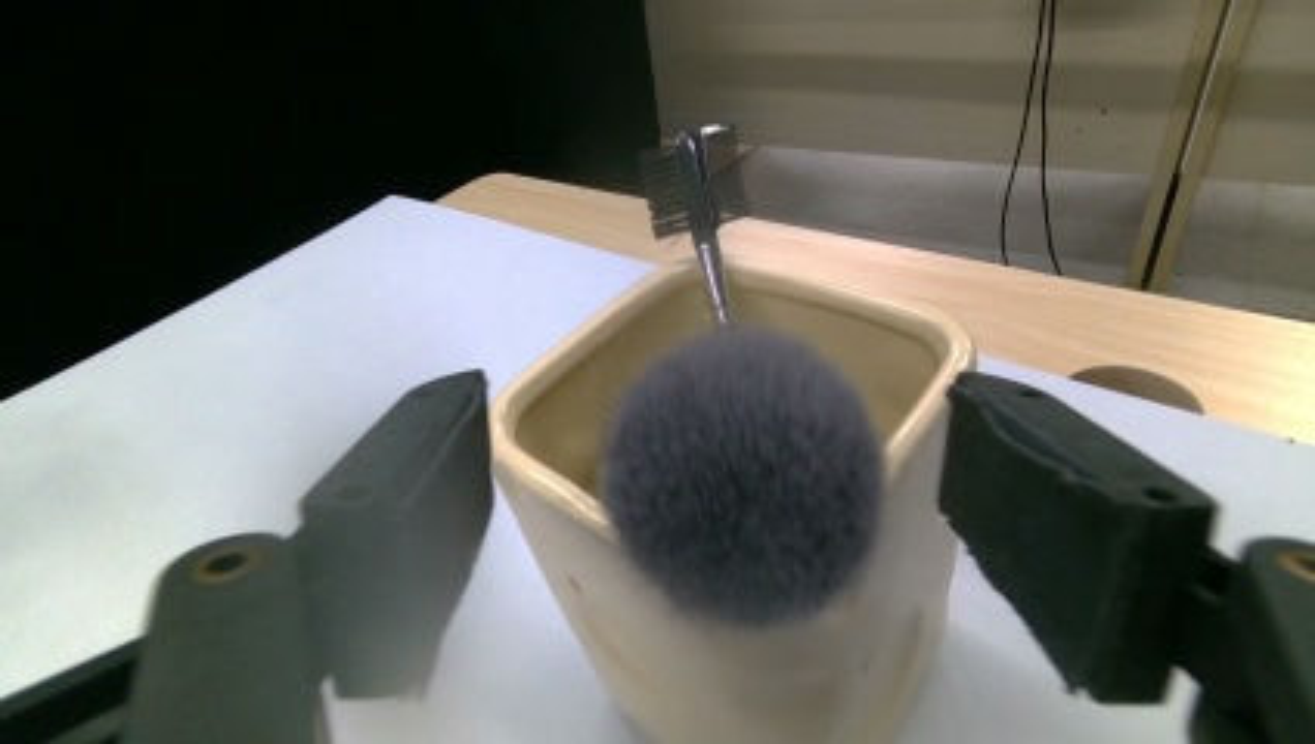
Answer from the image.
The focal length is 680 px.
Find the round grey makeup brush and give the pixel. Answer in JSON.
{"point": [745, 472]}

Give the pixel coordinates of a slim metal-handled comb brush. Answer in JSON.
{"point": [702, 199]}

